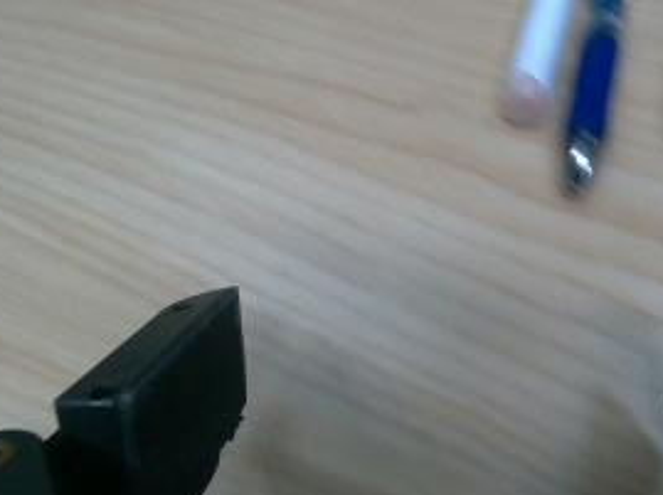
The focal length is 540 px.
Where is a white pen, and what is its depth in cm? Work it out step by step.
Pixel: (528, 92)
Edges: (514, 55), (557, 65)
Size in pixels = √((557 − 514)² + (65 − 55)²) = 44 px
Physical size ≈ 1.2 cm
Depth = focal length × physical size / size in pixels = 540 × 1.2 / 44 = 14.7 cm
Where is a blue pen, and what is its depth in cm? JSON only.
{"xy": [592, 84], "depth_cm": 14.4}
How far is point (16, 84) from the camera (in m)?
0.157
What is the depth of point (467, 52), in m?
0.164
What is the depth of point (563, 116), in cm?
15.0
